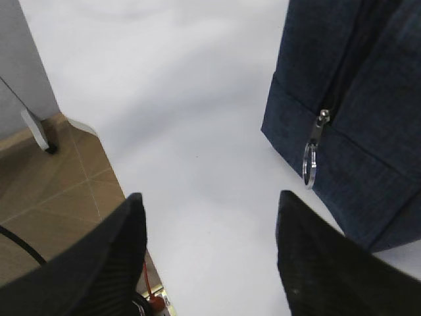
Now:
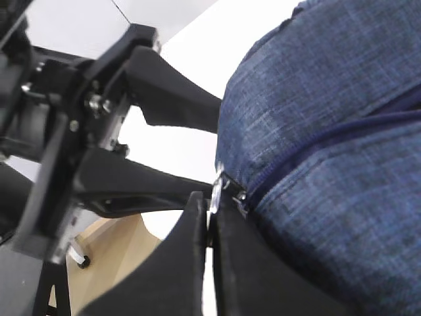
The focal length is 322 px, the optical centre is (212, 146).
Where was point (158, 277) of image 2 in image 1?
on the gripper
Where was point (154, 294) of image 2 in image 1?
on the gripper
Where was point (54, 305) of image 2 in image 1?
out of view
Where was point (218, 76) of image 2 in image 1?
out of view
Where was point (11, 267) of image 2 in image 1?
out of view
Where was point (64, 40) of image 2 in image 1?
out of view
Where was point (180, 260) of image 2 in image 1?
on the gripper
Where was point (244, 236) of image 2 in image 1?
on the gripper
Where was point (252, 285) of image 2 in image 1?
on the gripper
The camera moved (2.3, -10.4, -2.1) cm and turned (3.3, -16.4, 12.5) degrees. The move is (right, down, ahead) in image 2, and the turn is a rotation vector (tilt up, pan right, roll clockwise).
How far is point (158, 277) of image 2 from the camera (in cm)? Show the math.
Match in image 1: it moves with the camera, so can't triangulate
Depth ≈ 6.8 cm
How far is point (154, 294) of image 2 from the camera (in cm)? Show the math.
Match in image 1: it moves with the camera, so can't triangulate
Depth ≈ 6.2 cm
